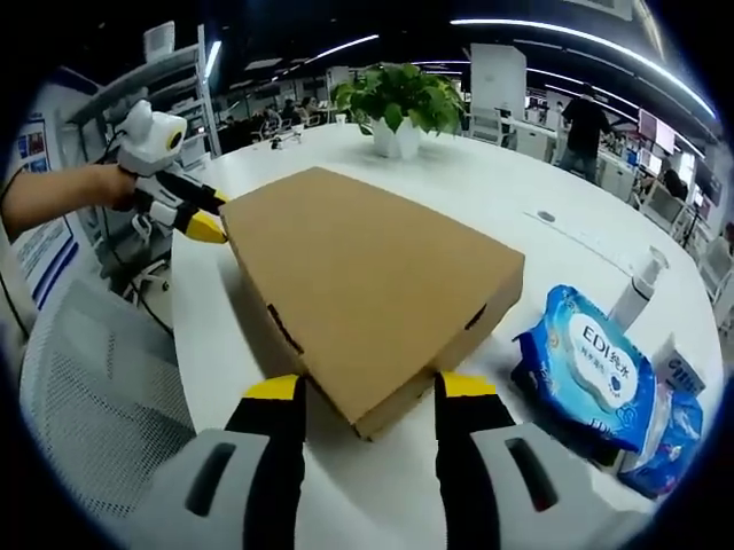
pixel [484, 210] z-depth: 15.2 inches.
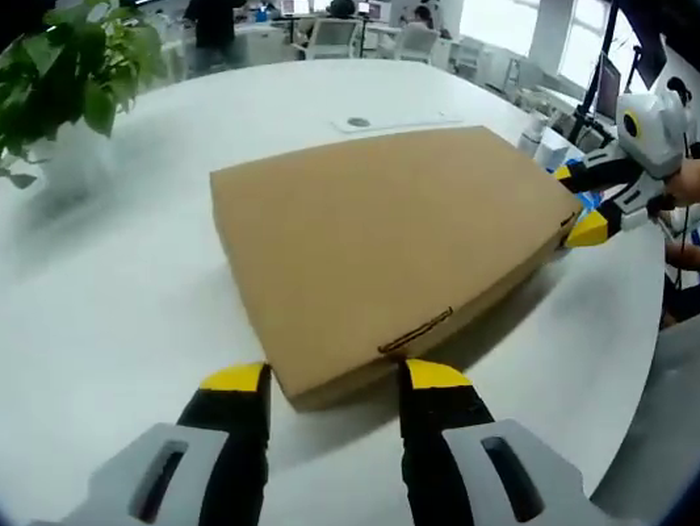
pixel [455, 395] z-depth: 3.3 inches.
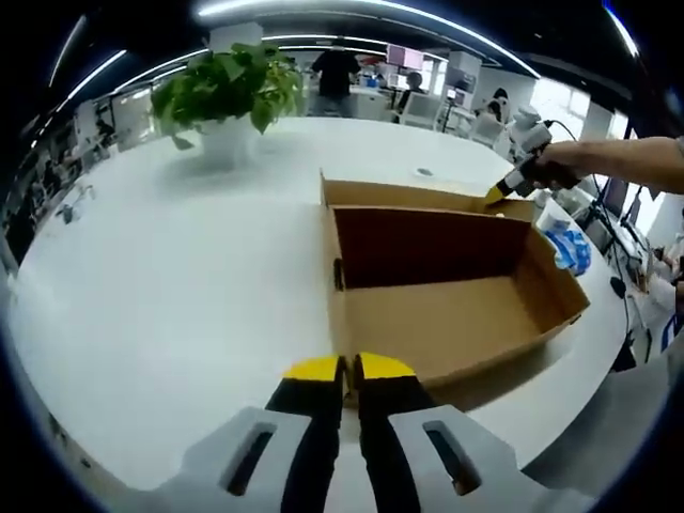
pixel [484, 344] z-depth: 7.7 inches.
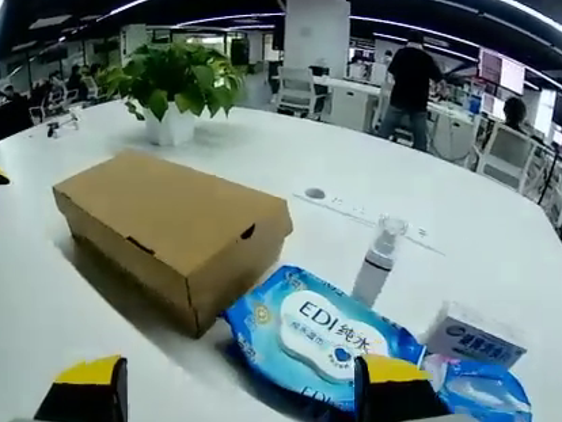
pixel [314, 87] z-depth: 124.4 inches.
